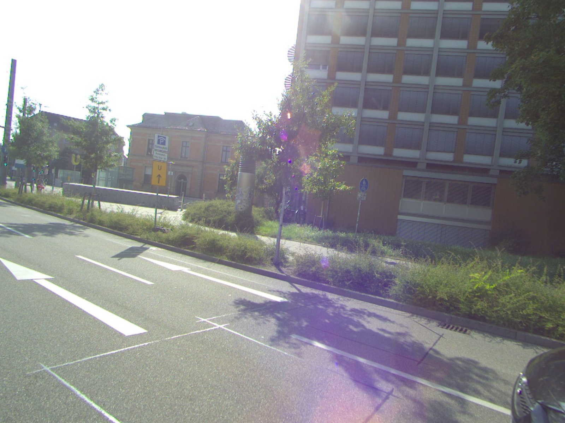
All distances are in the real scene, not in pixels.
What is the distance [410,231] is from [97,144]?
61.9ft

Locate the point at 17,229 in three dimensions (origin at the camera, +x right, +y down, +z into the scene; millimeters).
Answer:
(-8313, 563, 11422)

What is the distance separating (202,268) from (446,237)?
62.0 feet

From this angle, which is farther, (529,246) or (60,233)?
(529,246)

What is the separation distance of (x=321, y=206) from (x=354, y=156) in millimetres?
13113

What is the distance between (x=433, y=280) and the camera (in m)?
6.93

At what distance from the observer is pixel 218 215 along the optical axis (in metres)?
19.2

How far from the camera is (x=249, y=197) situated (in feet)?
62.2

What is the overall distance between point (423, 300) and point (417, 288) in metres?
0.46

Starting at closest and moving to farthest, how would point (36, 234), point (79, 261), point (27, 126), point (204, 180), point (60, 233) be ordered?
point (79, 261) → point (36, 234) → point (60, 233) → point (27, 126) → point (204, 180)

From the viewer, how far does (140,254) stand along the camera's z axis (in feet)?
31.3

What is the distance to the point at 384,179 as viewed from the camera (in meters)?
23.5

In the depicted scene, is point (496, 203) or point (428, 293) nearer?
point (428, 293)

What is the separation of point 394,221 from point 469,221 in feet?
15.4

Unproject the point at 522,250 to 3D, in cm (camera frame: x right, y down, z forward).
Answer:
(1397, 216, 1950)

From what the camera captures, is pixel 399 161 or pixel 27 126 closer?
pixel 27 126

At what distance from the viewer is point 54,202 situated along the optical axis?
18610 mm

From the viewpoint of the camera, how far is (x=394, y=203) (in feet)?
76.4

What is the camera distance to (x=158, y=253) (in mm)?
10282

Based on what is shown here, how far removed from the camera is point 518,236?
20.6 metres

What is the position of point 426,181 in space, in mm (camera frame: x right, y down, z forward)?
(9661, -1932, 22933)

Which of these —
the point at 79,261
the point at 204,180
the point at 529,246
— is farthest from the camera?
the point at 204,180

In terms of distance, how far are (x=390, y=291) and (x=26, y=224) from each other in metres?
13.0
